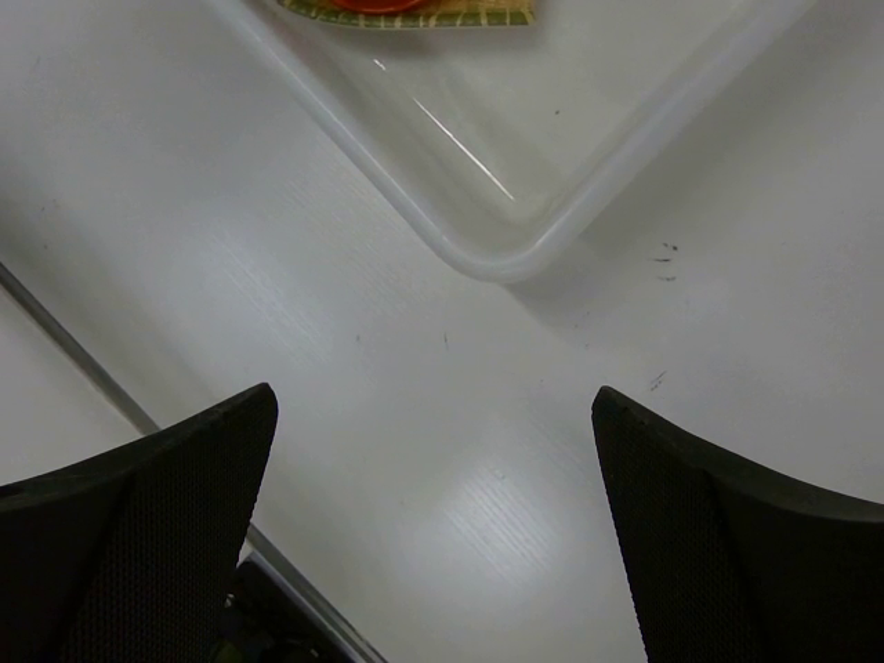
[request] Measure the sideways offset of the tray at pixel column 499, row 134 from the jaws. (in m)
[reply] My estimate is 0.037 meters to the right.
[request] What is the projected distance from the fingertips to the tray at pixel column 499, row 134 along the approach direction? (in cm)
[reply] 28.2 centimeters more.
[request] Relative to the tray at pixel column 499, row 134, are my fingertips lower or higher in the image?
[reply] The fingertips are lower in the image.
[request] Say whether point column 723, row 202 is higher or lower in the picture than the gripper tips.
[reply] Point column 723, row 202 is higher in the picture.
